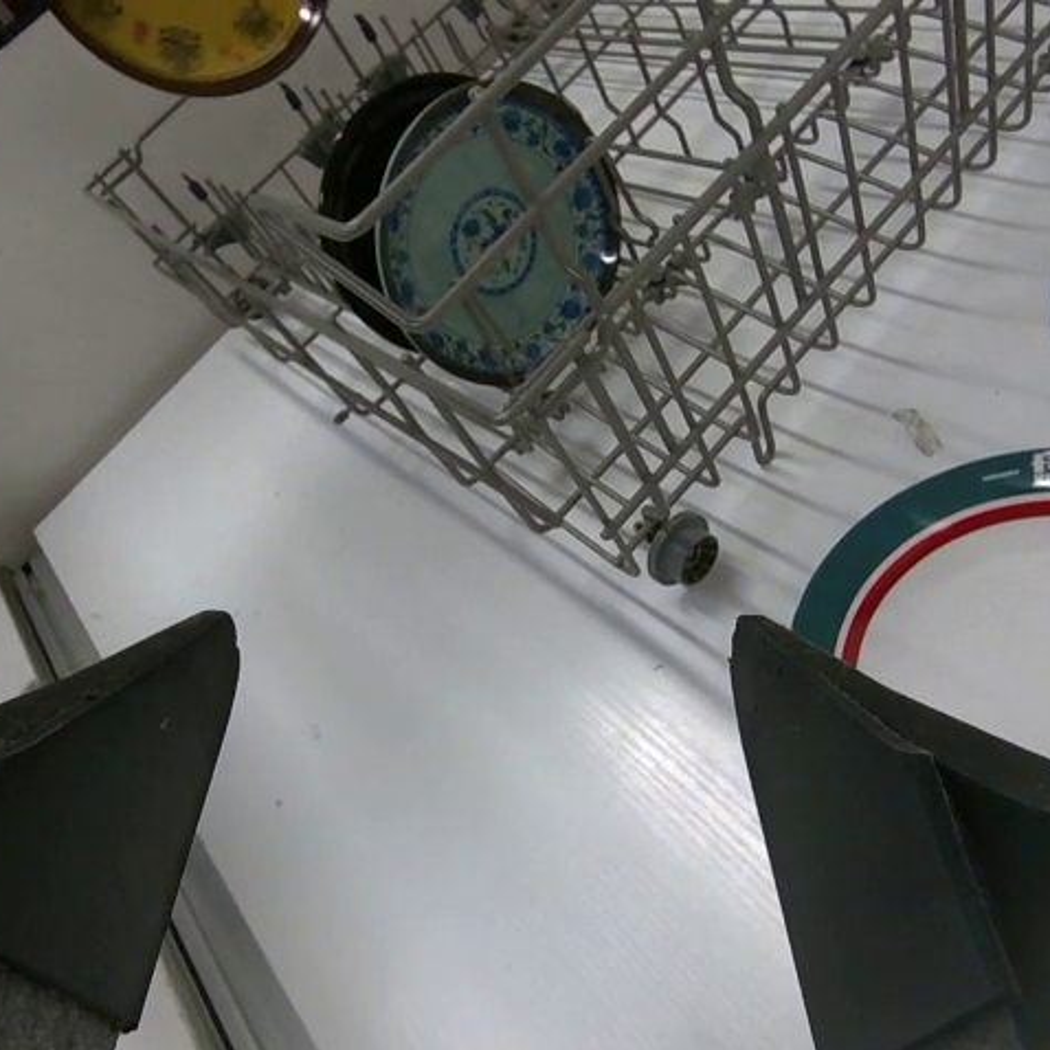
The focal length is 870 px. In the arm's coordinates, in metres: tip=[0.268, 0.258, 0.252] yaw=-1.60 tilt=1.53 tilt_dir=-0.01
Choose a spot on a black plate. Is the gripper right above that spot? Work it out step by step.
Black plate: at (370, 137)
Going straight down, the gripper lands at: (780, 922)
Offset right in the picture ≈ -0.103 m
Offset up in the picture ≈ 0.335 m
Picture right, in the arm's axes = (cos(yaw), sin(yaw)) = (cos(-1.60), sin(-1.60)) = (-0.029, -1.000)
Picture up, in the arm's axes = (-sin(yaw), cos(yaw)) = (1.000, -0.029)
Move = offset right × picture right + offset up × picture up = -0.103 × (-0.029, -1.000) + 0.335 × (1.000, -0.029) = (0.338, 0.093) m
Target = tip + move = (0.268, 0.258) + (0.338, 0.093) = (0.606, 0.351) m
Length of the move = √(0.338² + 0.093²) = 0.351 m
Lined up (within 0.02 m)? 0.351 ≥ 0.02, so no
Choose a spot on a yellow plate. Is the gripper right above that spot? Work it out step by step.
Yellow plate: at (179, 45)
Going straight down, the gripper lands at: (780, 922)
Offset right in the picture ≈ -0.172 m
Offset up in the picture ≈ 0.364 m
Picture right, in the arm's axes = (cos(yaw), sin(yaw)) = (cos(-1.60), sin(-1.60)) = (-0.029, -1.000)
Picture up, in the arm's axes = (-sin(yaw), cos(yaw)) = (1.000, -0.029)
Move = offset right × picture right + offset up × picture up = -0.172 × (-0.029, -1.000) + 0.364 × (1.000, -0.029) = (0.369, 0.161) m
Target = tip + move = (0.268, 0.258) + (0.369, 0.161) = (0.637, 0.419) m
Length of the move = √(0.369² + 0.161²) = 0.403 m
Lined up (within 0.02 m)? 0.403 ≥ 0.02, so no
